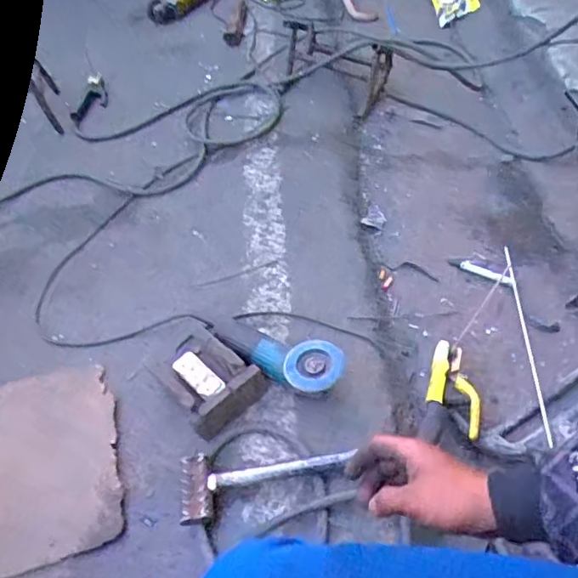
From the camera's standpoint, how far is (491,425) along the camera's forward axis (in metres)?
0.88

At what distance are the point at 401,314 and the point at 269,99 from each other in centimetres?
70.0

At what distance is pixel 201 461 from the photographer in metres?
0.82

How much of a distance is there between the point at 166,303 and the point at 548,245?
77.1cm

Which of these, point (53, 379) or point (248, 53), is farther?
point (248, 53)

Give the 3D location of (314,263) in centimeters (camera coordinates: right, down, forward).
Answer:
(5.0, -5.0, 110.4)

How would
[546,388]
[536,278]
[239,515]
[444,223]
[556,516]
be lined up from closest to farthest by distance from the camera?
1. [556,516]
2. [239,515]
3. [546,388]
4. [536,278]
5. [444,223]

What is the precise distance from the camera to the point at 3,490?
893mm

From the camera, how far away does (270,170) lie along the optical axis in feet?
4.13

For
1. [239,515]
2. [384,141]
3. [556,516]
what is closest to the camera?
[556,516]

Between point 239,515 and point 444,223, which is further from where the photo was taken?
point 444,223

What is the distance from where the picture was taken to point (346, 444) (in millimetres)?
860

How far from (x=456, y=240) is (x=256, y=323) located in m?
0.47

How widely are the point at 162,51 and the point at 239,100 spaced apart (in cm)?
30.4

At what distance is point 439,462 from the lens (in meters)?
0.47

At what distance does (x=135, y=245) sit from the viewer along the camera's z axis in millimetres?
1203

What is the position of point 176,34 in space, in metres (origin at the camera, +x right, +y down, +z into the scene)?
(-0.329, -0.744, 1.606)

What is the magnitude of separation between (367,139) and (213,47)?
55.3 centimetres

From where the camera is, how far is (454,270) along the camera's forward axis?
110.8 centimetres

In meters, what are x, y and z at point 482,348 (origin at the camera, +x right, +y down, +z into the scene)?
(0.343, 0.105, 0.976)

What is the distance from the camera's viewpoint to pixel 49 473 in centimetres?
89.3

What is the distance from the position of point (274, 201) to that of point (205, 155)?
0.22 m

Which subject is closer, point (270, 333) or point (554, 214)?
point (270, 333)
